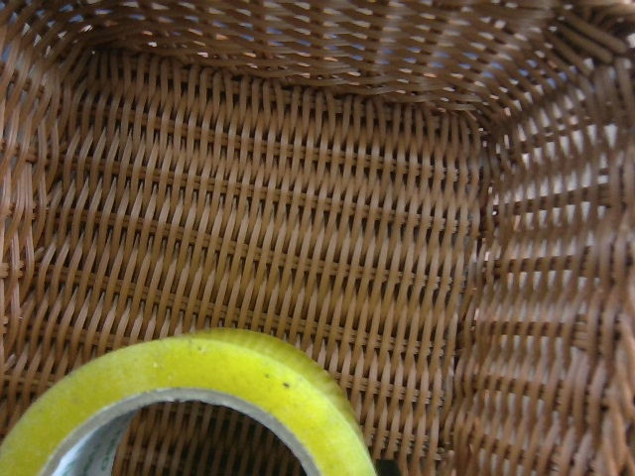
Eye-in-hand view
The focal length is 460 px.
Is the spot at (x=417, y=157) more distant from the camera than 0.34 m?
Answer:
No.
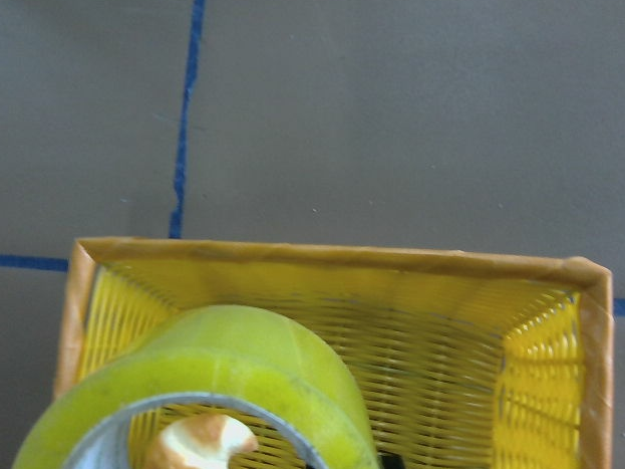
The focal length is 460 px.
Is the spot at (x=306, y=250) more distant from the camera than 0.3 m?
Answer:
No.
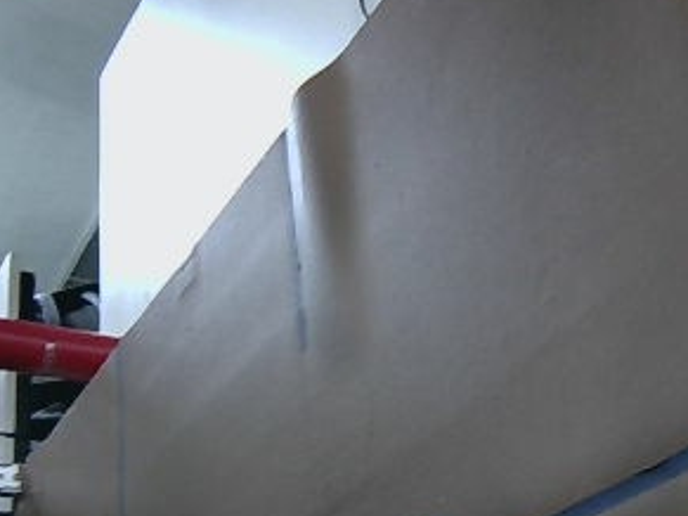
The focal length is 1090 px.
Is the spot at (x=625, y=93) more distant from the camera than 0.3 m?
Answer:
Yes.
